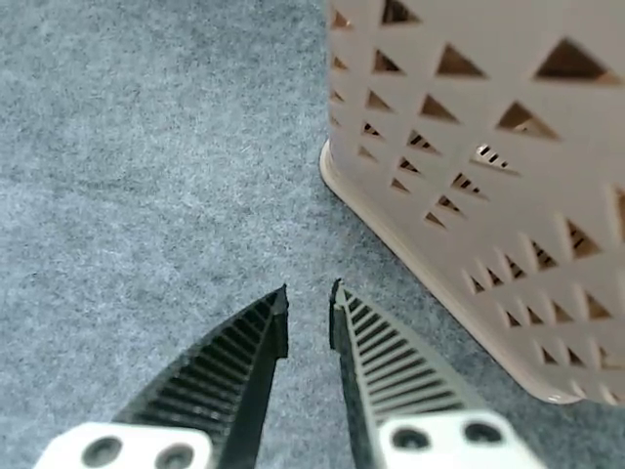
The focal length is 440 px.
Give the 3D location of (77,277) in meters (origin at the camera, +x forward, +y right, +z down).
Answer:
(0.184, -0.097, 0.018)

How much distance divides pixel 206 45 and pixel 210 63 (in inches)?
0.40

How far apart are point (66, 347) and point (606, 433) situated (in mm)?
210

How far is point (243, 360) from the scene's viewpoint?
0.331 feet

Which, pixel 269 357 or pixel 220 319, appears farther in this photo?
pixel 220 319

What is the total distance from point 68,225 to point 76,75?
7.4cm

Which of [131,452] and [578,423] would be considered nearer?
[131,452]

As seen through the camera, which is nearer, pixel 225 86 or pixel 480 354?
pixel 480 354

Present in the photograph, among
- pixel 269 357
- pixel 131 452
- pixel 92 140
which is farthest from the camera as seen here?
pixel 92 140

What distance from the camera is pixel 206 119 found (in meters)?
0.202

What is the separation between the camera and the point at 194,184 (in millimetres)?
194

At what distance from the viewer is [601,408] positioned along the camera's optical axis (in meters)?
0.167

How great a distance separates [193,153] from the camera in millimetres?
198

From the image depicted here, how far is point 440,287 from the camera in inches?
6.78

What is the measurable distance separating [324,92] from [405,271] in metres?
0.090

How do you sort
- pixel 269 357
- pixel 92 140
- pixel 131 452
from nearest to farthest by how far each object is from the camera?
pixel 131 452
pixel 269 357
pixel 92 140

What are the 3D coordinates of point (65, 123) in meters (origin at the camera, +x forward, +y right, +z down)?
(0.203, -0.113, -0.051)

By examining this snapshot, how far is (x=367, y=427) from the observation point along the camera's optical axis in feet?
0.258

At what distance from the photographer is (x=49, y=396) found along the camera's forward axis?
172mm

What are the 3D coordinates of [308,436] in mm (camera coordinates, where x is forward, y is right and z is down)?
(165, -1, 75)

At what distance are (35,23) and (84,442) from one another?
0.225m

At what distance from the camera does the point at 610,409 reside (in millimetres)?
167
